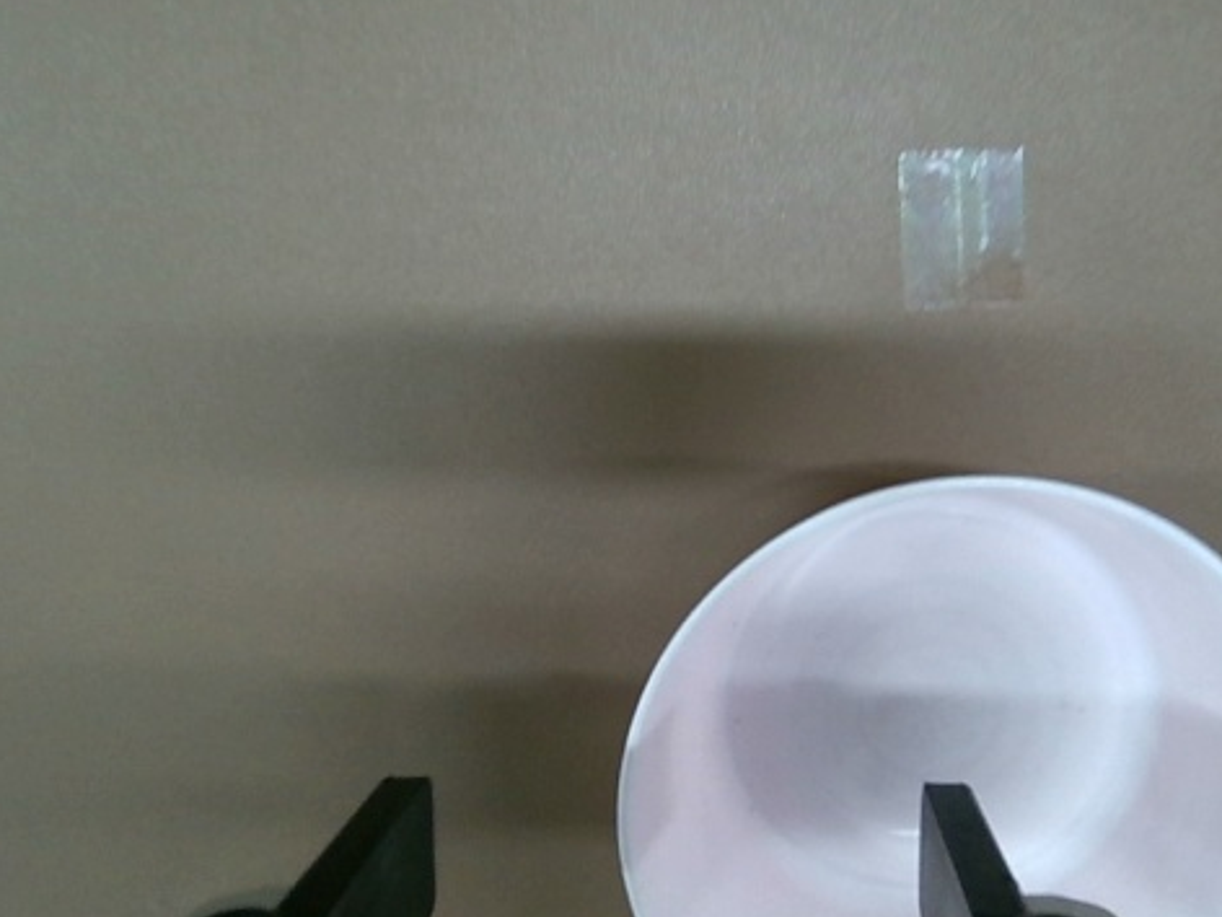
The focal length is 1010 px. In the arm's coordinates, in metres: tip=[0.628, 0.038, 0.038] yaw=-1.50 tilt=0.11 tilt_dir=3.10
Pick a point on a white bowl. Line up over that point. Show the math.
White bowl: at (1018, 638)
Going straight down, the gripper lands at: (688, 729)
Error right in the image ≈ 0.068 m
Error up in the image ≈ 0.010 m
Image right, in the arm's axes = (cos(yaw), sin(yaw)) = (cos(-1.50), sin(-1.50)) = (0.071, -0.997)
Image up, in the arm's axes = (-sin(yaw), cos(yaw)) = (0.997, 0.071)
Move = error right · image right + error up · image up = 0.068 · (0.071, -0.997) + 0.010 · (0.997, 0.071) = (0.015, -0.067) m
Goal = tip + move = (0.628, 0.038) + (0.015, -0.067) = (0.643, -0.029) m
Distance to move = √(0.015² + (-0.067)²) = 0.069 m
Lined up before the move (within 0.02 m)? 0.069 ≥ 0.02, so no
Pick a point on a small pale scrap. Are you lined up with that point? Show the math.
Small pale scrap: at (959, 192)
Going straight down, the gripper lands at: (688, 729)
Error right in the image ≈ 0.054 m
Error up in the image ≈ 0.100 m
Image right, in the arm's axes = (cos(yaw), sin(yaw)) = (cos(-1.50), sin(-1.50)) = (0.071, -0.997)
Image up, in the arm's axes = (-sin(yaw), cos(yaw)) = (0.997, 0.071)
Move = error right · image right + error up · image up = 0.054 · (0.071, -0.997) + 0.100 · (0.997, 0.071) = (0.104, -0.047) m
Goal = tip + move = (0.628, 0.038) + (0.104, -0.047) = (0.732, -0.009) m
Distance to move = √(0.104² + (-0.047)²) = 0.114 m
Lined up (within 0.02 m)? 0.114 ≥ 0.02, so no
